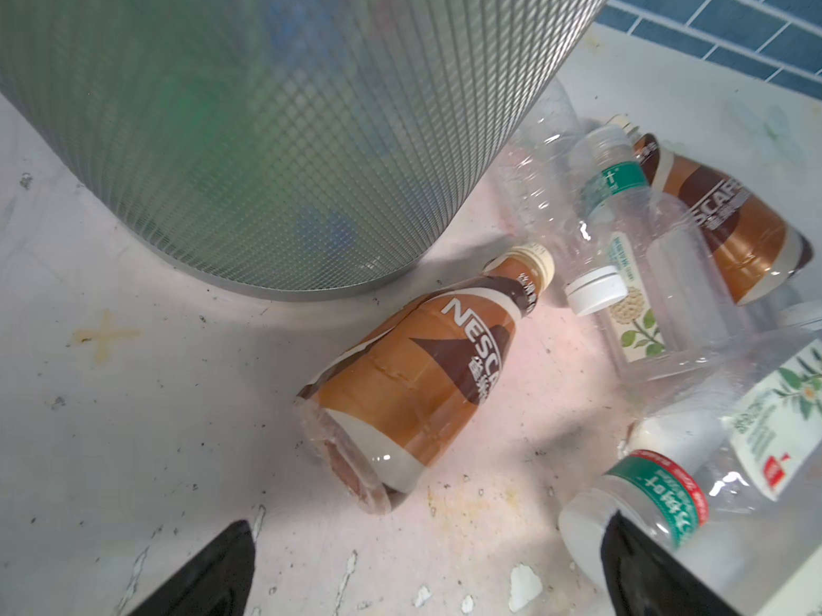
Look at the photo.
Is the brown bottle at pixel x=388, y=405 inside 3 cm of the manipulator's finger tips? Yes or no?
No
